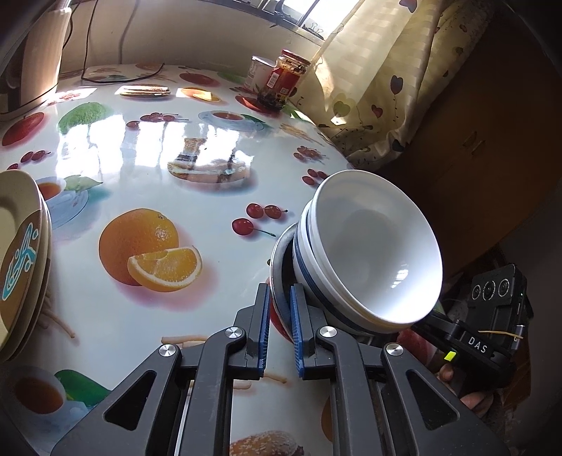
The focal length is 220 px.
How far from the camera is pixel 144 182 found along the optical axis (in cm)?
16.3

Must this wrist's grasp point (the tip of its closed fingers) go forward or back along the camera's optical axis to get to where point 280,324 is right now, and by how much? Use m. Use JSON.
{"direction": "forward", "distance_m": 0.022}

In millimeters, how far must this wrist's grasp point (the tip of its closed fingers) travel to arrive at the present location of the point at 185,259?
72

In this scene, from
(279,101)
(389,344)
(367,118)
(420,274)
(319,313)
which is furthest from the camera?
(367,118)

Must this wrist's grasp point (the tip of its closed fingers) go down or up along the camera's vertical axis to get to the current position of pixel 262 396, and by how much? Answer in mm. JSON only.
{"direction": "down", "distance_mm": 72}

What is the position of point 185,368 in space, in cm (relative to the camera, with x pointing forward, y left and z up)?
(6.1, 3.3, -4.7)

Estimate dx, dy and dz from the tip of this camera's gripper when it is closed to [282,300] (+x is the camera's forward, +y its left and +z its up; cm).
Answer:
(-0.8, -0.2, -0.3)

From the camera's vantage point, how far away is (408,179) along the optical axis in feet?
2.85

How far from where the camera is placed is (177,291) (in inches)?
5.13

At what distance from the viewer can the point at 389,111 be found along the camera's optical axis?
21.85 inches

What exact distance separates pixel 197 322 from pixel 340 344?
9.6cm

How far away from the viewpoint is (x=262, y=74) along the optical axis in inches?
15.05

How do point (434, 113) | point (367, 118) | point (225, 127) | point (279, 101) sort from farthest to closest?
point (434, 113) → point (367, 118) → point (279, 101) → point (225, 127)

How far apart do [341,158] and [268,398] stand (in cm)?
40.8

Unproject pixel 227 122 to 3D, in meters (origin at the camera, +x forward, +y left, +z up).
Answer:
(0.286, 0.079, 0.170)

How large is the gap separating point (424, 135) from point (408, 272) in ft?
3.22

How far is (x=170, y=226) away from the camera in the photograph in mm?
154

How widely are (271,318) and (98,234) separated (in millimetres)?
145

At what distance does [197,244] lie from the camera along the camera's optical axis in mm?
157

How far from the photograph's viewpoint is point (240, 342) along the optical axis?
0.07 metres

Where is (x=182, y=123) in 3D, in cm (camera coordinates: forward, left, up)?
(23.5, 12.7, 14.7)

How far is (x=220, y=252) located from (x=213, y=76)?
486mm

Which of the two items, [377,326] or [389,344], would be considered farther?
[377,326]

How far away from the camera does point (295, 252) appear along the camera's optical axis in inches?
4.98

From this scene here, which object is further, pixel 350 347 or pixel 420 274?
pixel 420 274

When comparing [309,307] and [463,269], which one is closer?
[309,307]

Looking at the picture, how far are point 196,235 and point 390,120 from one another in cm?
70.7
